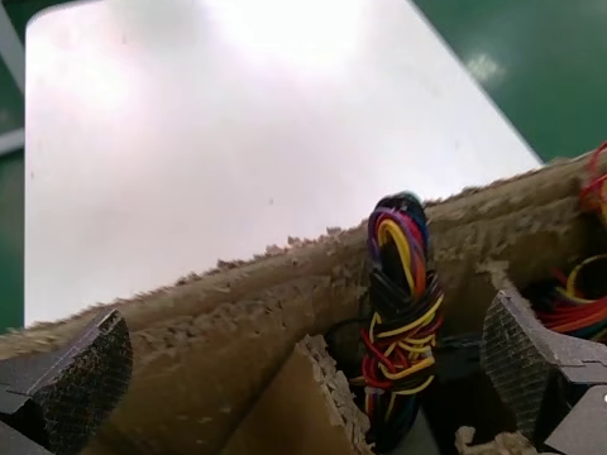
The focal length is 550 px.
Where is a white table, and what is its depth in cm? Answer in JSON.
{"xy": [257, 115], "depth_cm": 71.4}
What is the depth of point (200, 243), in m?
0.606
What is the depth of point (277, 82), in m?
0.748
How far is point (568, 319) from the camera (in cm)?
25.1
